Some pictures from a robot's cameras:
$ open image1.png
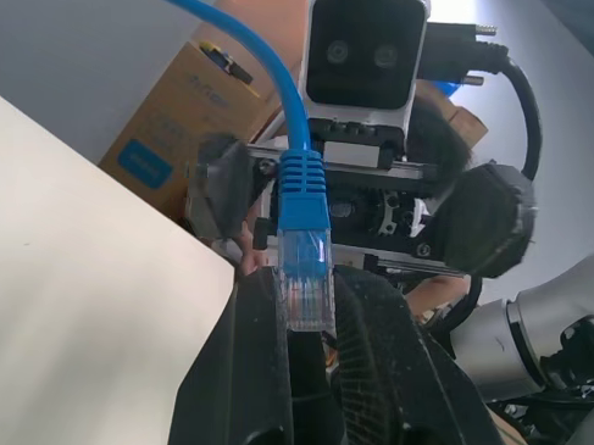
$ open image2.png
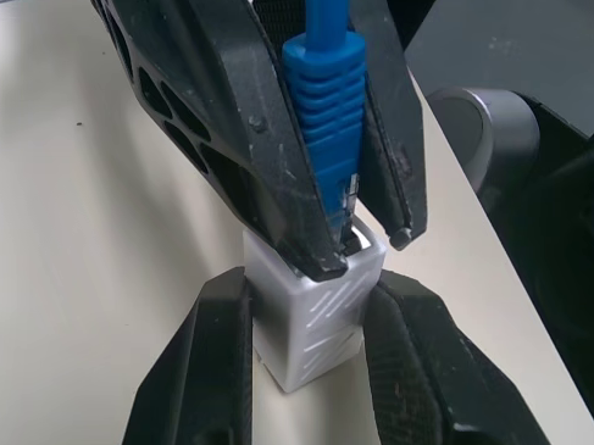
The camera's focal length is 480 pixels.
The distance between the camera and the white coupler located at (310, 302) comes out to 0.078 m.
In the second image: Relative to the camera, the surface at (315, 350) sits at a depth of 0.090 m.
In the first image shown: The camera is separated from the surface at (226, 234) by 0.136 m.
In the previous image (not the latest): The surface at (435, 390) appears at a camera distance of 0.064 m.
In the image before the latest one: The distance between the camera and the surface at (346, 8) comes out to 0.163 m.
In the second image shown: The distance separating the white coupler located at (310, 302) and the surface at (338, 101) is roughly 0.033 m.
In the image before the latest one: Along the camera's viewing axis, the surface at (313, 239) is 0.102 m out.
